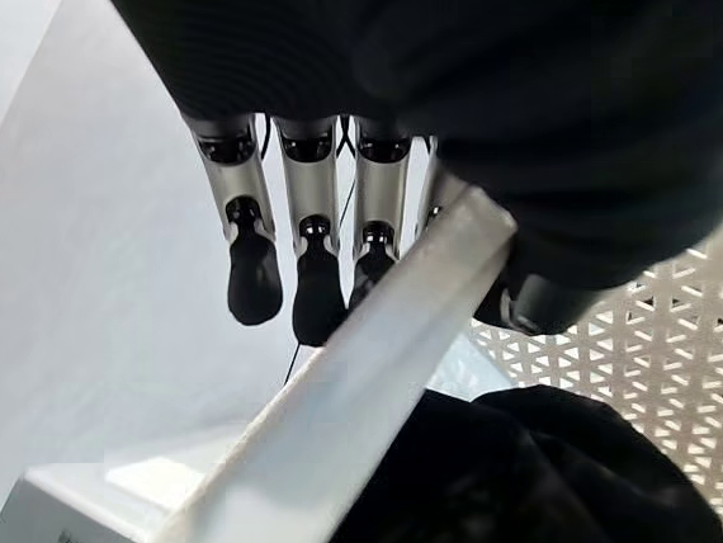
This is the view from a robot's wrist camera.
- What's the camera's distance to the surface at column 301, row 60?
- 6.4 centimetres
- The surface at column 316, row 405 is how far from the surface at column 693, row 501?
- 8.2 centimetres
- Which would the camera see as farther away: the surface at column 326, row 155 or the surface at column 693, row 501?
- the surface at column 326, row 155
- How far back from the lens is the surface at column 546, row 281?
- 9.7 centimetres
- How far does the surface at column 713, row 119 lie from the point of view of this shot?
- 4.7 centimetres
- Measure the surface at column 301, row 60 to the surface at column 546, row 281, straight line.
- 7.2 centimetres
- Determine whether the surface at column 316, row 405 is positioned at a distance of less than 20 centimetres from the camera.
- yes
